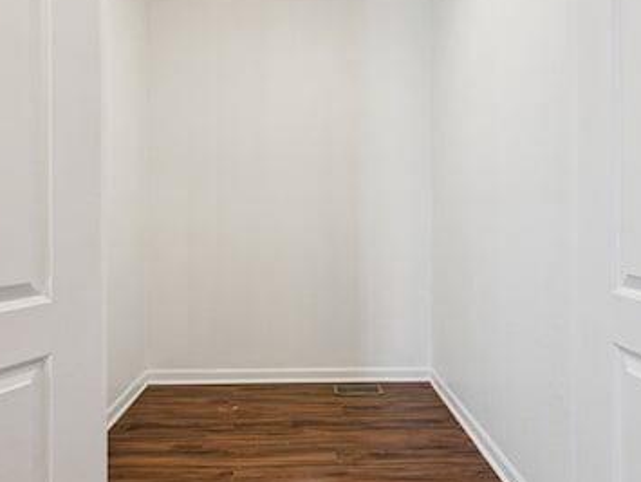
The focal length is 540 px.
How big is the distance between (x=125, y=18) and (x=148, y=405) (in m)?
2.17

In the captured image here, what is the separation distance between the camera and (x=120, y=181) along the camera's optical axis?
289 centimetres

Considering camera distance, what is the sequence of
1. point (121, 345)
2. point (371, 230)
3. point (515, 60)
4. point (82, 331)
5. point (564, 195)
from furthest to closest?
1. point (371, 230)
2. point (121, 345)
3. point (515, 60)
4. point (564, 195)
5. point (82, 331)

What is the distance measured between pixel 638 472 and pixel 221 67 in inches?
120

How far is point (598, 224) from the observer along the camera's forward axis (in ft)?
3.87

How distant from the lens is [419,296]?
3462 millimetres

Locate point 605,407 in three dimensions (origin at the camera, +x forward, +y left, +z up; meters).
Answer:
(1.17, -0.62, -0.36)

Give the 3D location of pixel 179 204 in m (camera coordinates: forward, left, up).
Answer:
(3.40, 0.90, 0.23)

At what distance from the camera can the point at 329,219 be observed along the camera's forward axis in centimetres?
344

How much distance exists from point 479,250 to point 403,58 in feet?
4.99

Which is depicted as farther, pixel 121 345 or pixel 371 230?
pixel 371 230

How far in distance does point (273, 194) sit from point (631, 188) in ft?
8.31

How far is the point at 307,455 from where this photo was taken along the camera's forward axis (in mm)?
2380

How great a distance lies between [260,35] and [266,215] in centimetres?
114

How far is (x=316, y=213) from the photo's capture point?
3437mm

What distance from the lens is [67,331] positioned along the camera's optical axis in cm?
109

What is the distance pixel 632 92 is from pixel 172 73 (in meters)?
2.88

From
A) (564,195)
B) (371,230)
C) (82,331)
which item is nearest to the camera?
(82,331)

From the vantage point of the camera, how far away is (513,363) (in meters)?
2.10

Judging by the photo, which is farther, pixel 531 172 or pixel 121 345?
pixel 121 345

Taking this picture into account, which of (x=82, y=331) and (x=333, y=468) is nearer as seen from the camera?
(x=82, y=331)

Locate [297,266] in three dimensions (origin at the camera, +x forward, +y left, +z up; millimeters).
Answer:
(3437, 152, -160)

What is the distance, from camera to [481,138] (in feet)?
8.11
